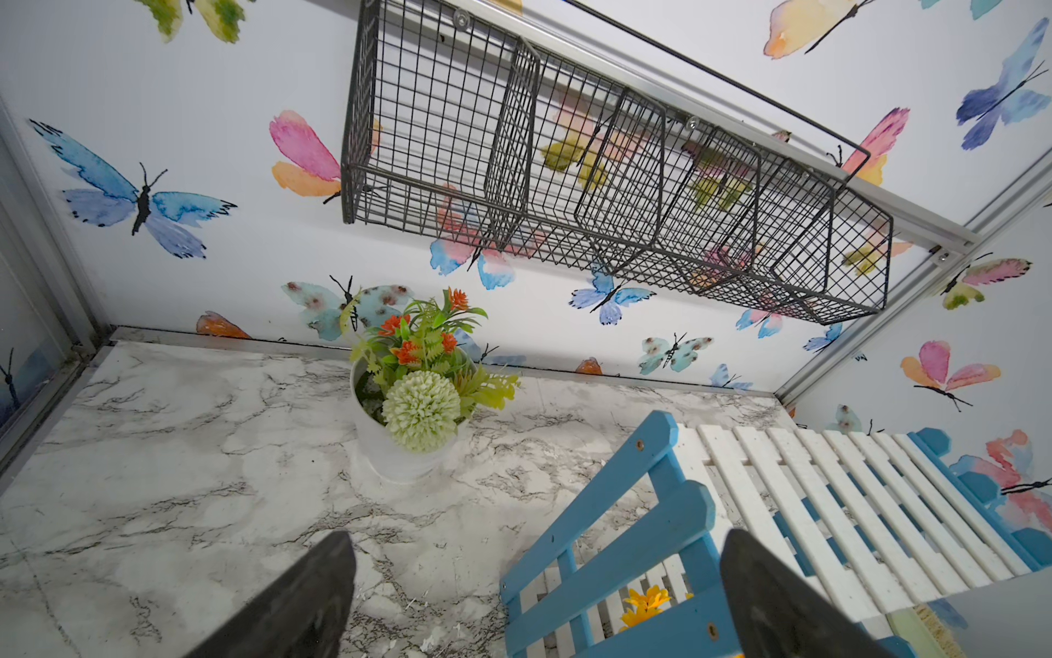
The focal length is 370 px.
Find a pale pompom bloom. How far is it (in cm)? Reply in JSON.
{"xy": [422, 405], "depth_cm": 30.2}
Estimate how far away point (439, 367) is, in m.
0.340
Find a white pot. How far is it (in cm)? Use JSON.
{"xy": [400, 464], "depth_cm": 37.4}
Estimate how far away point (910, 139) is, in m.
0.486
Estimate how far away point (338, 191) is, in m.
0.396
